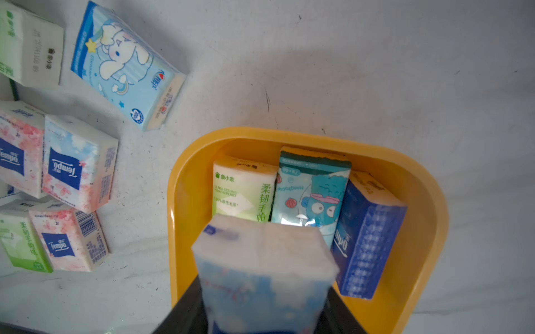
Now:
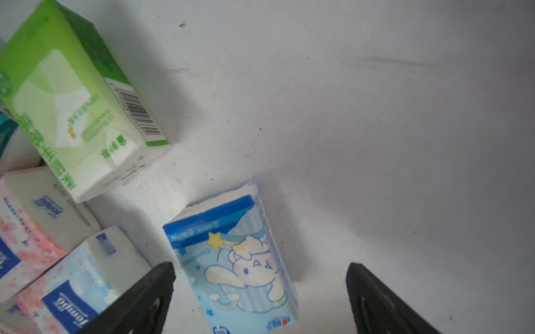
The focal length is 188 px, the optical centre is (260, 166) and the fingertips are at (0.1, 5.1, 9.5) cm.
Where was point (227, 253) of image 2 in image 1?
[101, 49]
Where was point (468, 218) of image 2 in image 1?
out of view
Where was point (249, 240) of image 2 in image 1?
[105, 28]
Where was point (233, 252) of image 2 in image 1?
[103, 45]
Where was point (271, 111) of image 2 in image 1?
out of view
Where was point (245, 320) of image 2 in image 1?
[139, 91]
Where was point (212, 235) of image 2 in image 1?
[87, 43]
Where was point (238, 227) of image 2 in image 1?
[95, 24]
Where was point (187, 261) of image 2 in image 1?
[90, 76]
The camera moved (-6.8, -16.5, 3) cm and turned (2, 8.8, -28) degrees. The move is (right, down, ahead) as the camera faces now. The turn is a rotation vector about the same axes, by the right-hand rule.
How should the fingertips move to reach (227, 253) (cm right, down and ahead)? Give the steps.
In image 1: (101, 49)
Lens distortion: small
Without the rotation = (101, 49) rotated by (-2, -8.8, 28) degrees = (136, -29)
Parallax in y = -29 − 253 = -282 px
Pixels from centre = -29 − 166 = -195 px
Depth = (focal length × move down − pixels from centre × move ahead) ÷ parallax = (188 × (-16.5) − (-195) × 3) ÷ (-282) = (-3102 − (-585)) ÷ (-282) = -2517 ÷ (-282) = 8.9 cm
Right of the camera ≈ -1.6 cm
Down from the camera ≈ 3.9 cm
Offset = (right, down, depth) − fingertips = (-1.6, 3.9, 8.9) − (0.1, 5.1, 9.5) = (-1.7, -1.2, -0.6) cm
If I closed now, would that point be between the fingertips? maybe
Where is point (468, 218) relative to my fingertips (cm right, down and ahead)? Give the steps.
In image 1: out of view, so can't triangulate
Depth by eye ≈ 10.3 cm
Right of the camera ≈ 11.5 cm
Down from the camera ≈ 2.6 cm
Offset = (right, down, depth) − fingertips = (11.5, 2.6, 10.3) − (0.1, 5.1, 9.5) = (11.4, -2.5, 0.8) cm
If I closed now, would that point be between the fingertips? no
